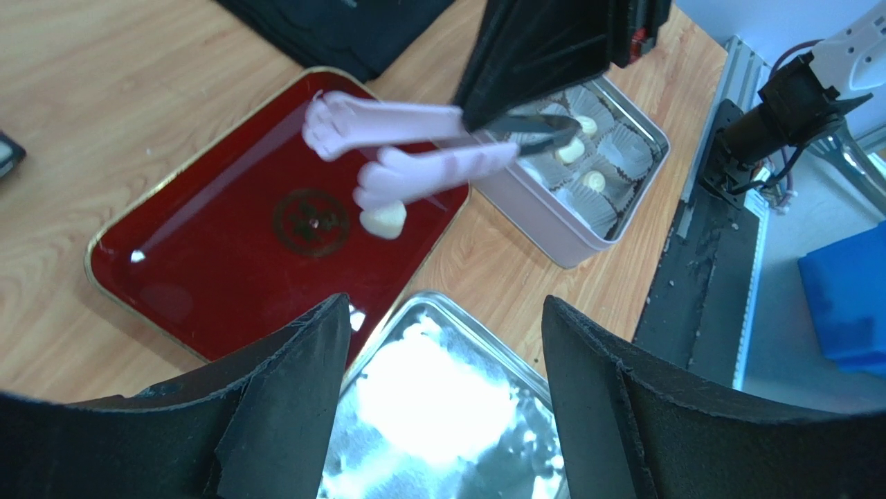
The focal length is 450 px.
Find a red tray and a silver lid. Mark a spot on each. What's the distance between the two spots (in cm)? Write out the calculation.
Red tray: at (187, 260), depth ≈ 28.8 cm
Silver lid: at (437, 405), depth ≈ 31.6 cm
Gap across the image ≈ 19.0 cm
Depth gap = 31.6 - 28.8 = 2.8 cm
Straight-line distance = sqrt(gap across the image^2 + depth gap^2) = sqrt(19.0^2 + 2.8^2) = 19.2 cm
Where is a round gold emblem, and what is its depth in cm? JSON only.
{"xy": [310, 222], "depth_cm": 33.1}
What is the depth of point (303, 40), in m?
0.39
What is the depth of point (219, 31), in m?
0.37
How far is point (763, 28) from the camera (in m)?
0.74
